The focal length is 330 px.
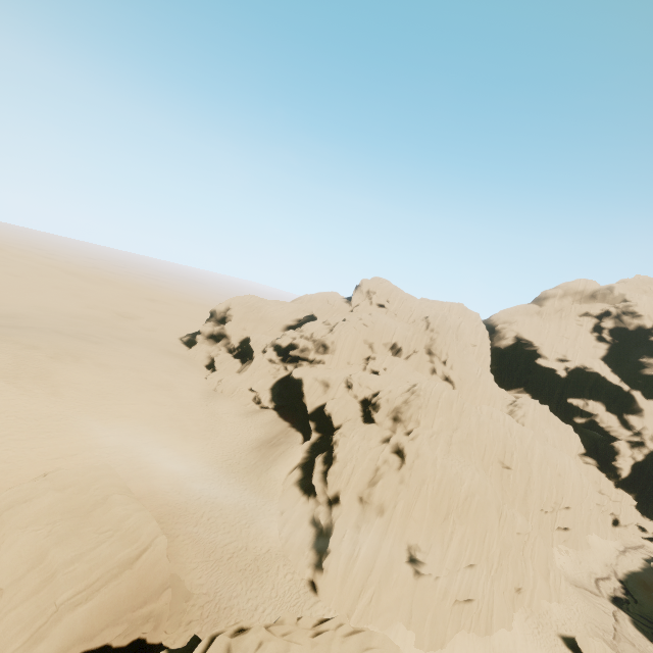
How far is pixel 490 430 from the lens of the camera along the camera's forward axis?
1540 inches

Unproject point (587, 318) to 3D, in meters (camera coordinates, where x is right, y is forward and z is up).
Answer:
(52.05, 65.19, 1.53)

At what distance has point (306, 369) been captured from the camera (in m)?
51.0

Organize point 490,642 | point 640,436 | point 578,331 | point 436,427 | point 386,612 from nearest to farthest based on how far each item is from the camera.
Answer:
point 386,612 < point 490,642 < point 436,427 < point 640,436 < point 578,331

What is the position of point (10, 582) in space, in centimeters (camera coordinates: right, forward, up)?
(-1361, 1407, -1101)

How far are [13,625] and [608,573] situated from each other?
56.5 m

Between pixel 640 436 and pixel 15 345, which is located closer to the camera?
pixel 15 345

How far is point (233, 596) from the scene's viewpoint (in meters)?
21.0

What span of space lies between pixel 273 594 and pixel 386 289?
53991mm

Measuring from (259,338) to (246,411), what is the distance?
1875cm

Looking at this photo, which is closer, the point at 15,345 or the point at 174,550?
the point at 174,550

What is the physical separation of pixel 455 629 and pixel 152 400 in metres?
35.6

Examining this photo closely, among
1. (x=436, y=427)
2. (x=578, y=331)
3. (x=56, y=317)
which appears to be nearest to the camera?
(x=436, y=427)

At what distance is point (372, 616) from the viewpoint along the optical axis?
21.7 m

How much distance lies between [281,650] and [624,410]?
69.2 m

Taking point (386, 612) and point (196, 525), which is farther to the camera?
point (196, 525)

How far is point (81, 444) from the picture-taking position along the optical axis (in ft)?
86.2

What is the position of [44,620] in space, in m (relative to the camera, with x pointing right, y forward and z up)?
(-11.85, 13.71, -12.36)

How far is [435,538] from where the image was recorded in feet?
80.0

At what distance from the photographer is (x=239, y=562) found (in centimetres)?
2325

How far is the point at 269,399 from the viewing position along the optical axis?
50.3 meters

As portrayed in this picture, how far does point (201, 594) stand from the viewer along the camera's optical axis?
20797 mm

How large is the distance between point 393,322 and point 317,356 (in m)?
14.2
